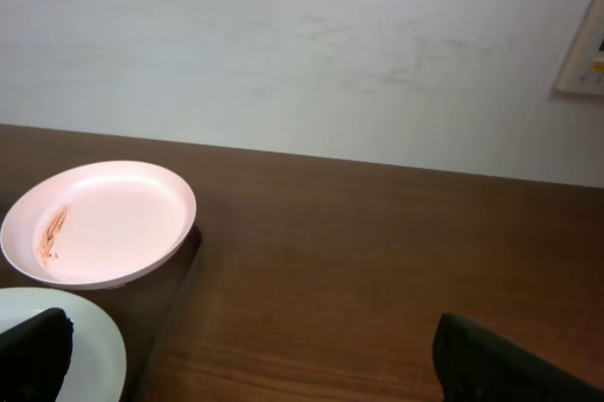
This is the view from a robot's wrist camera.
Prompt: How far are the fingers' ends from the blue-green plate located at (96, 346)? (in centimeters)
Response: 22.1 cm

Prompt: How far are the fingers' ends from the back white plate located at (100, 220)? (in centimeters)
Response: 35.4 cm

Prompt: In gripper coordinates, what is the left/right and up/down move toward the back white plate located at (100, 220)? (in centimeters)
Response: 16.5 cm to the left; 12.8 cm down

